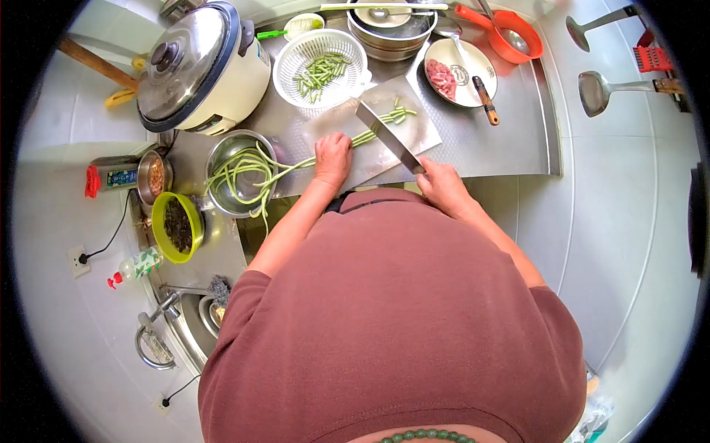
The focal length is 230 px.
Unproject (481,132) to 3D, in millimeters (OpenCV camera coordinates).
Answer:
(321, -237, 514)

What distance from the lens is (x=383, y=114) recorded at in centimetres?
49.1

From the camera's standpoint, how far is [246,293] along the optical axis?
266 millimetres

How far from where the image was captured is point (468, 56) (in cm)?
40.7

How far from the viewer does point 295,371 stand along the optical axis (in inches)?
5.62

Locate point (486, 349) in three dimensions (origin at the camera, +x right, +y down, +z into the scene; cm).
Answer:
(10.0, 10.2, 13.9)

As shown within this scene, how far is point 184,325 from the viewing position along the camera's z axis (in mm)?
691

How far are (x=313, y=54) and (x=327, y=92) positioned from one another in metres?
0.13

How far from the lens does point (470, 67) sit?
1.367 ft

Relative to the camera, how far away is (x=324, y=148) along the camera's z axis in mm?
439

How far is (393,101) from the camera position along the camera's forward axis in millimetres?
481

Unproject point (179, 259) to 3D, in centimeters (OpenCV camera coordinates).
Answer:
(-54.5, 11.5, 51.8)

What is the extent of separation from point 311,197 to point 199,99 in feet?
0.94

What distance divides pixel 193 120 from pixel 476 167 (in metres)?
0.68

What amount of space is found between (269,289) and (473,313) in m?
0.20

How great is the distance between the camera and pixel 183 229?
1.741 feet

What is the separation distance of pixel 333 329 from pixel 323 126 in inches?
18.11
